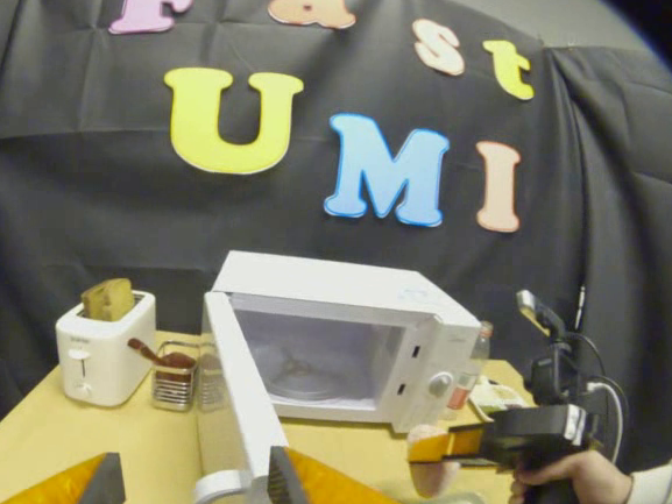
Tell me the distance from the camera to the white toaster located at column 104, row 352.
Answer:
Roughly 51.3 cm.
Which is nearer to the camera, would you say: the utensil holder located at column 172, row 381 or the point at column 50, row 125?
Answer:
The utensil holder located at column 172, row 381.
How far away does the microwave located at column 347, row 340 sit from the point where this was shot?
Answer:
Roughly 87.0 cm.
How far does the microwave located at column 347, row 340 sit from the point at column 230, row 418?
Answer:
Roughly 59.2 cm.
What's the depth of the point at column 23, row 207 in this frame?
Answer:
Roughly 73.8 cm.
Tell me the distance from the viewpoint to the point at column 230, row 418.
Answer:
Roughly 29.3 cm.
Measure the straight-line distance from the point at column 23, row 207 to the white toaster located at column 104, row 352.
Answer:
Roughly 60.7 cm.
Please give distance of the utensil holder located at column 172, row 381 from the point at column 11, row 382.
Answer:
Roughly 72.1 cm.
